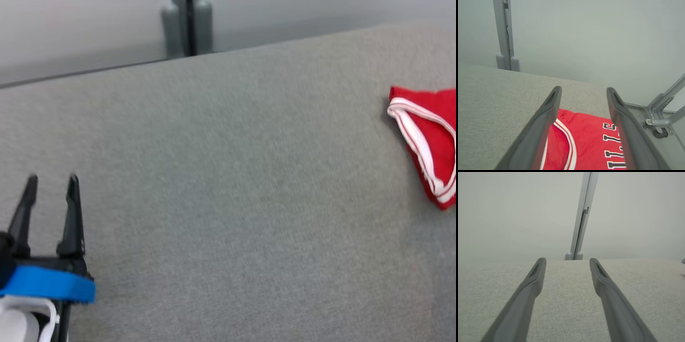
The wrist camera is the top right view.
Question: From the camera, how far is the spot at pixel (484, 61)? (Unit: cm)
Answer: About 64.2 centimetres.

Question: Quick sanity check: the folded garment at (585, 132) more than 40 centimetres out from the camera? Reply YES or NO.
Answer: NO.

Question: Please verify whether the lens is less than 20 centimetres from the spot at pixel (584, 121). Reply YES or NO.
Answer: NO.

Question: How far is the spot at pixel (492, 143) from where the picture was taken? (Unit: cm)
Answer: About 21.3 centimetres.

